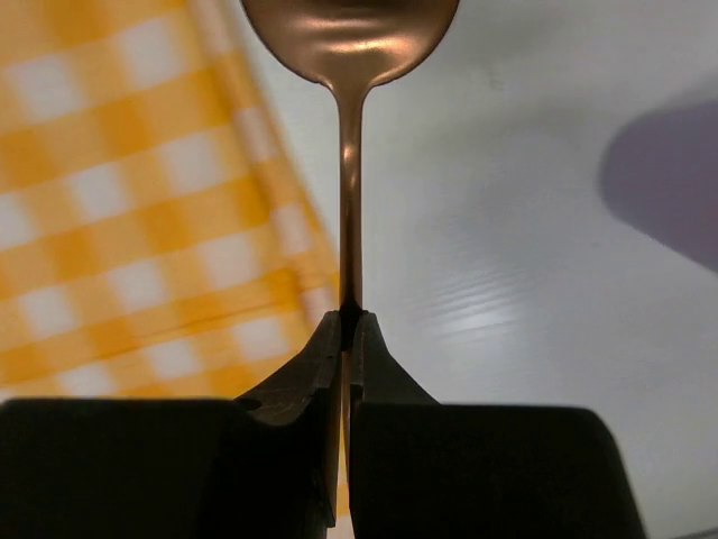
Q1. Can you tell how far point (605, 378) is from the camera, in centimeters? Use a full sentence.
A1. The camera is separated from point (605, 378) by 27.2 cm.

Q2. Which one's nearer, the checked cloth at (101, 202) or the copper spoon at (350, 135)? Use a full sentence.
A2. In the depth comparison of the checked cloth at (101, 202) and the copper spoon at (350, 135), the closer one is the copper spoon.

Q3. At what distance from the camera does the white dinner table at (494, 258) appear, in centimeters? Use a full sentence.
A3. From the lens, the white dinner table at (494, 258) is about 24.4 cm away.

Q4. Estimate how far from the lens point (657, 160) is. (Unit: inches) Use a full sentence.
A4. The camera is separated from point (657, 160) by 9.2 in.

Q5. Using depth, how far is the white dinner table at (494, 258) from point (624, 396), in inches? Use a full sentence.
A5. The Euclidean distance from the white dinner table at (494, 258) to point (624, 396) measures 5.2 in.

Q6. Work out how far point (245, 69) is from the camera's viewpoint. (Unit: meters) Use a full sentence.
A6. The z-distance from the camera to point (245, 69) is 0.207 m.

